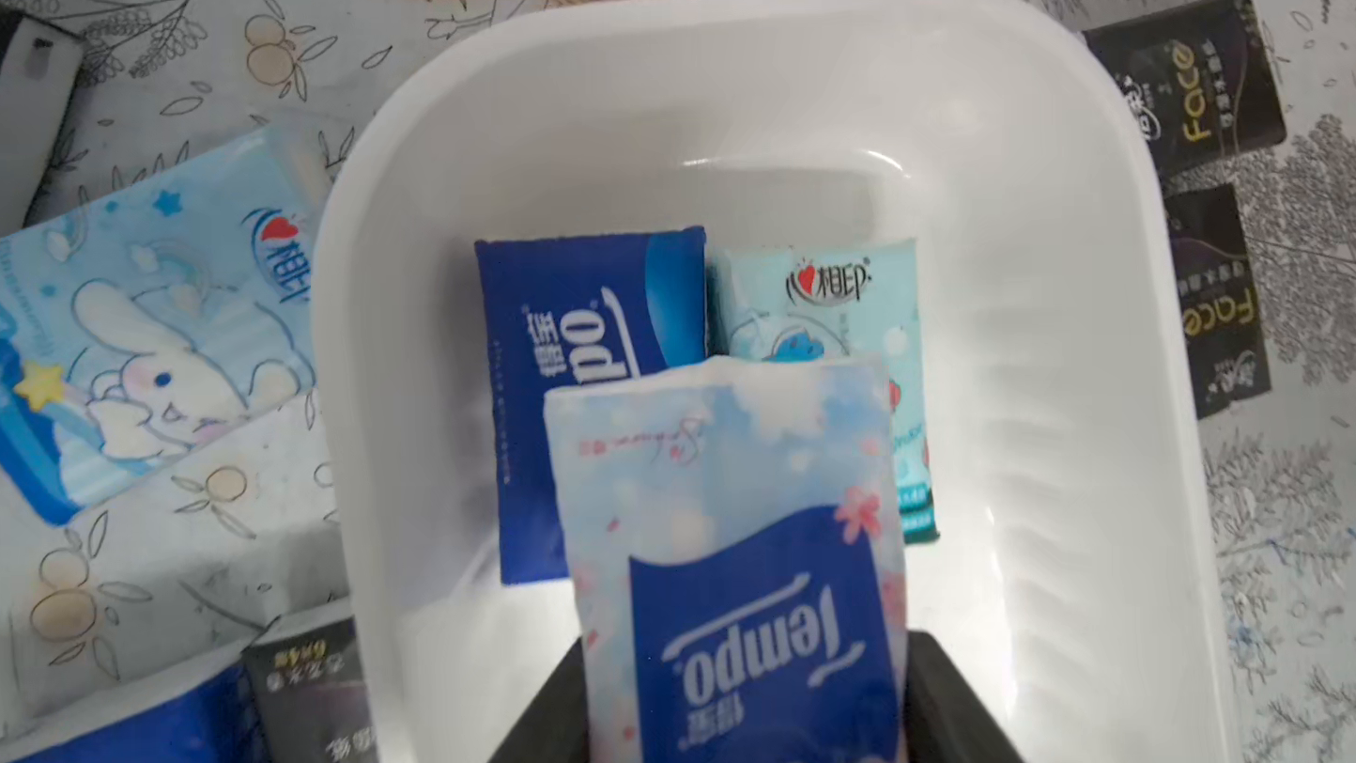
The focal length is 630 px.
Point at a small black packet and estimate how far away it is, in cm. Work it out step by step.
Position in the image: (1185, 60)
Edges: (1166, 10), (1209, 160)
Size in the image = sqrt((1209 - 1166)**2 + (160 - 10)**2) = 156 px
Actual size ~ 4.3 cm
Distance = focal length * actual size / size in the image = 630 * 4.3 / 156 = 17.4 cm
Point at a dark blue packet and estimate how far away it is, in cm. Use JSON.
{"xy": [596, 303], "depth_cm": 13.9}
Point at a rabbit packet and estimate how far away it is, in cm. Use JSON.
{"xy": [115, 331], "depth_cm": 12.5}
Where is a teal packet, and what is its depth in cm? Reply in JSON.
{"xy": [803, 303], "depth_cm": 14.8}
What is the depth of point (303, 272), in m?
0.13
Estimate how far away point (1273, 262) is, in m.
0.22
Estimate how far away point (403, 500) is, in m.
0.11
